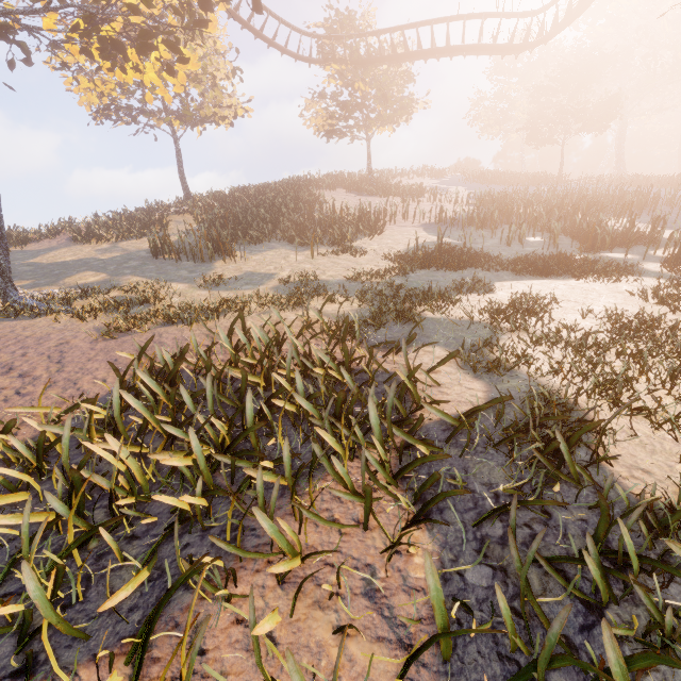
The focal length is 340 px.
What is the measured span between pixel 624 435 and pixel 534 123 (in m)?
44.0

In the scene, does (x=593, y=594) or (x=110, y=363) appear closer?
(x=593, y=594)

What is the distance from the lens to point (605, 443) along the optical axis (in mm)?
3957

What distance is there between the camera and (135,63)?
555 inches

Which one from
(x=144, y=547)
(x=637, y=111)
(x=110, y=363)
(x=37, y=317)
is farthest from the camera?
(x=637, y=111)

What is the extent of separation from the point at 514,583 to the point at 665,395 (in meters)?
4.12

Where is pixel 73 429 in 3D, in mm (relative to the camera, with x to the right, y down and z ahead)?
(-2994, 998, 3824)

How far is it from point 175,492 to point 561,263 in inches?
475

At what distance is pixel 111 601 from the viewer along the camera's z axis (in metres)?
2.20

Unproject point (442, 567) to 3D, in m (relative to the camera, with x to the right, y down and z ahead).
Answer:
(0.80, 1.79, 2.68)

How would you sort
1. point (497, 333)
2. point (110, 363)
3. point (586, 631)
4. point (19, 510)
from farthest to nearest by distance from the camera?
point (497, 333) > point (110, 363) > point (19, 510) > point (586, 631)

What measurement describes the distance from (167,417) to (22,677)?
2380 millimetres

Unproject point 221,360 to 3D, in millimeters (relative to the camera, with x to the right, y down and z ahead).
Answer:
(-2209, 367, 6340)

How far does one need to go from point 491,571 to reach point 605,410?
10.4 feet

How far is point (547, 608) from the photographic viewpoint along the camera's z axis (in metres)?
2.39

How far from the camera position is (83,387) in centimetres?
550

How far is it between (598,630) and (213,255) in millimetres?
15530

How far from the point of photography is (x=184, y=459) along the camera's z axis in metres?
3.29

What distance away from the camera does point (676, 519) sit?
271 cm

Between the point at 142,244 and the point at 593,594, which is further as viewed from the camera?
the point at 142,244

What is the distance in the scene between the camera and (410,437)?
376 centimetres

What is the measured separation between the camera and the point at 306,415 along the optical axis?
4.30 meters

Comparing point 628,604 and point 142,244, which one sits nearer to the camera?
point 628,604
